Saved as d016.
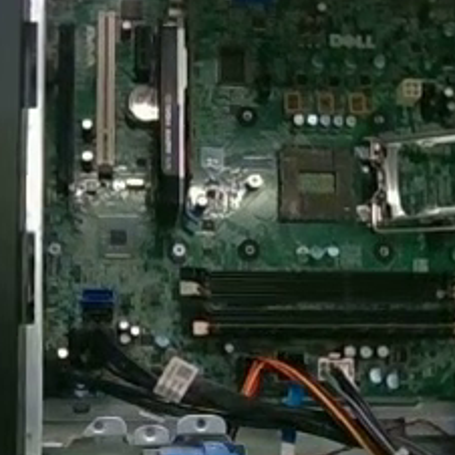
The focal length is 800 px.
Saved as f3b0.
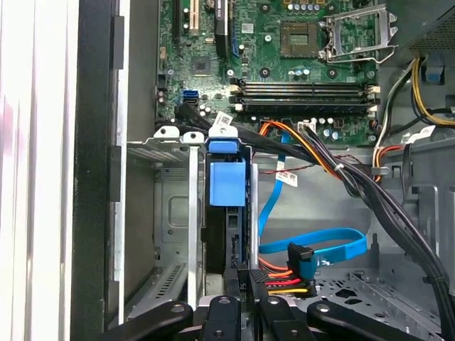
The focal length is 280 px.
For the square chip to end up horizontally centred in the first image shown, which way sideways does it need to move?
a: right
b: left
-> b: left
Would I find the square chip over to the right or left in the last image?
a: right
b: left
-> a: right
